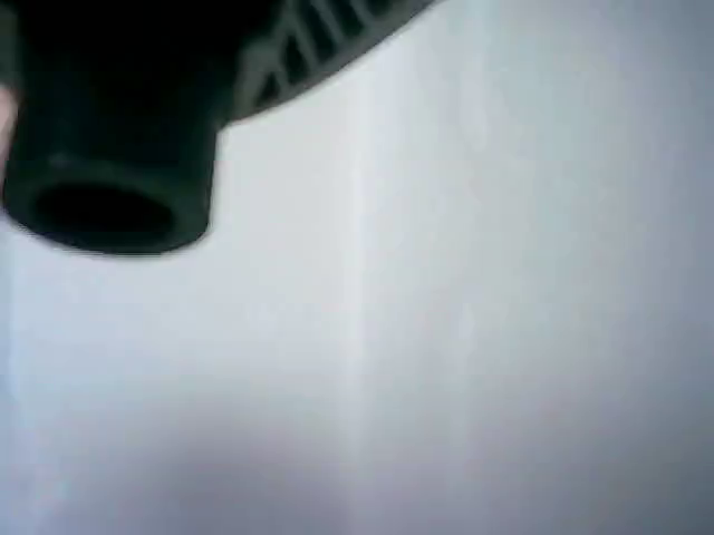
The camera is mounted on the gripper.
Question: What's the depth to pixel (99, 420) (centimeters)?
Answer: 21.8 cm

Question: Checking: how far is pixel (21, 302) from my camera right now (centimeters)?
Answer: 20.2 cm

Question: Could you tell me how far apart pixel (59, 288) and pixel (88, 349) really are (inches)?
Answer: 1.1 in

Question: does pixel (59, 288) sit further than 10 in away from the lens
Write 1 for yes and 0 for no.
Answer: 0

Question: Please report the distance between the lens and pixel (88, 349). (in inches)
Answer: 8.2 in

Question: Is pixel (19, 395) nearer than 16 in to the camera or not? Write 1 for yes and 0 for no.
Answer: 1

